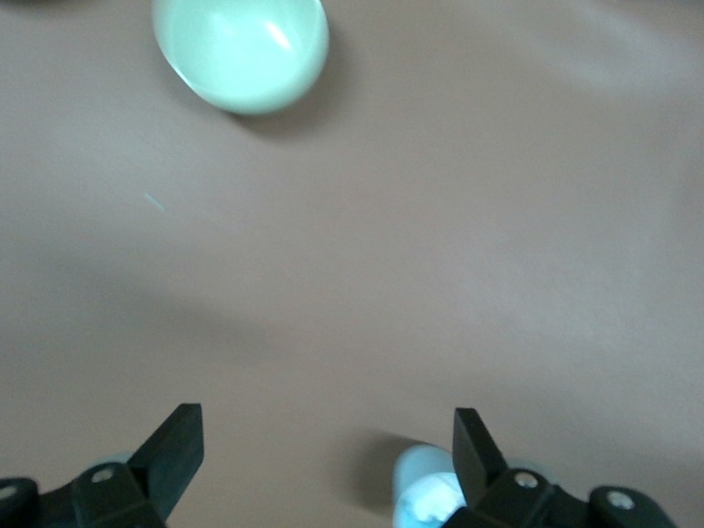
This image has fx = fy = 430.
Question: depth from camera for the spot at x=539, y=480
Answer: Around 104 millimetres.

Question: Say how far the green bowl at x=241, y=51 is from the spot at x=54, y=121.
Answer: Around 189 millimetres.

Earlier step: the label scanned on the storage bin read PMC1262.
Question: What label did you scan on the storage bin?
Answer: PMC1262

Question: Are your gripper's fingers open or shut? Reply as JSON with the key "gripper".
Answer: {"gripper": "open"}

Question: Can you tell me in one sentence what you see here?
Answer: I see a plain greyish-beige surface with a shiny mint-green bowl at the top edge, a light blue rounded object at the bottom, and my two black gripper fingers in the lower corners.

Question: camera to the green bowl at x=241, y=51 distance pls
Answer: Around 391 millimetres.

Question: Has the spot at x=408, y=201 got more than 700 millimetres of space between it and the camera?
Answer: No.

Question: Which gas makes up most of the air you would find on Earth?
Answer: Nitrogen

